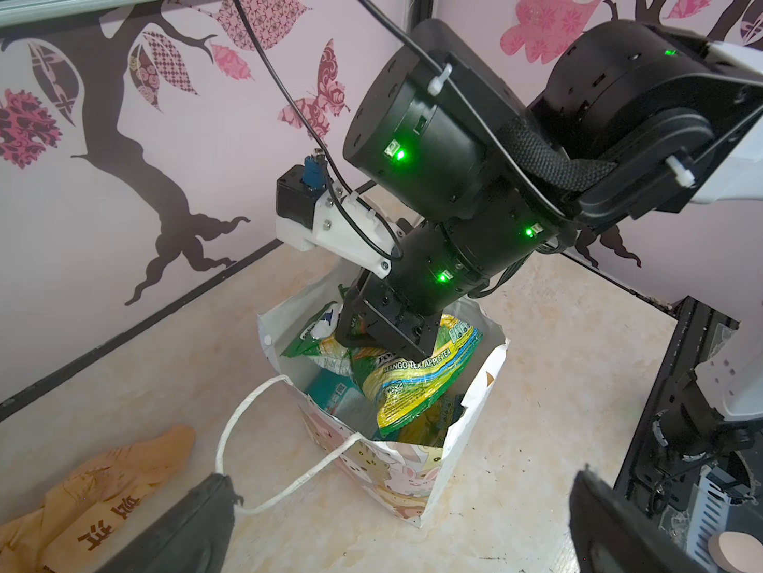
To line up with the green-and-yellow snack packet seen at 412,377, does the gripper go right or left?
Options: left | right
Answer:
right
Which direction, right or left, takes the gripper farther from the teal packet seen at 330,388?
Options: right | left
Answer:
right
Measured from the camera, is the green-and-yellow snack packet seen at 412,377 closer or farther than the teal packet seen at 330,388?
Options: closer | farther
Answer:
closer
